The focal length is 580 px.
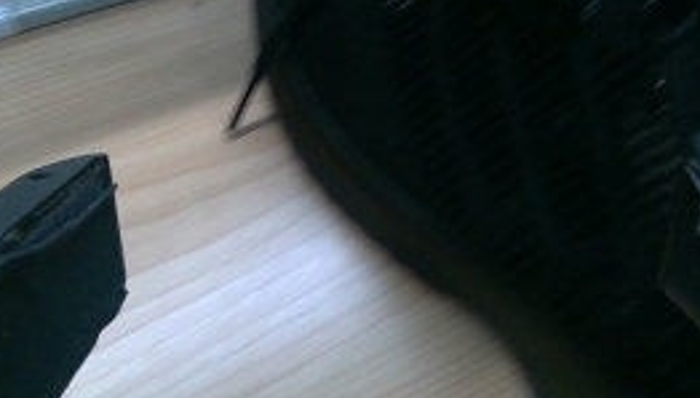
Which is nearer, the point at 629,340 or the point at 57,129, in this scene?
the point at 629,340

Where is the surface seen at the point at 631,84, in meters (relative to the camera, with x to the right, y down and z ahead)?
(0.059, -0.024, 0.119)

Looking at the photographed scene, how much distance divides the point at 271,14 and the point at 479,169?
88mm

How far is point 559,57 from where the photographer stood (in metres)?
0.126

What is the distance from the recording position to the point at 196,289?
166 millimetres

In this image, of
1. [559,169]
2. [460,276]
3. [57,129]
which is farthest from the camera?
[57,129]

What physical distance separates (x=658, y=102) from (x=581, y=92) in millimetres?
15

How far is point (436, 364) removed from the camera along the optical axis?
16.3cm

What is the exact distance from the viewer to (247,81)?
202 millimetres

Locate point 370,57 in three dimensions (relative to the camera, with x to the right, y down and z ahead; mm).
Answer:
(5, -38, 155)

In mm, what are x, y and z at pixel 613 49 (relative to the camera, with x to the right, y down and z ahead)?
(56, -32, 121)

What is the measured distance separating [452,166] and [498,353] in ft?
0.198

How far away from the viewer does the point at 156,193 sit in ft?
0.585

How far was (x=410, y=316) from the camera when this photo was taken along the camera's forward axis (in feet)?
0.553

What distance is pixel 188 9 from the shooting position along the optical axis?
0.702 feet

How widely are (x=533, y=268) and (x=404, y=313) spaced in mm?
49

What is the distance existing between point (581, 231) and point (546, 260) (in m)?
0.010

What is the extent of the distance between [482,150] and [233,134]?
8.9cm

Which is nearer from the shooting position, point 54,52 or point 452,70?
point 452,70

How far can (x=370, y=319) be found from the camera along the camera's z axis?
16.7cm

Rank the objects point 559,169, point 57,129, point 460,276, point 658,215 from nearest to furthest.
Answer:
point 658,215 < point 559,169 < point 460,276 < point 57,129

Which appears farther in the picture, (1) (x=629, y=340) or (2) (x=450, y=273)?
(2) (x=450, y=273)

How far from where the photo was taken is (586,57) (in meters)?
0.123
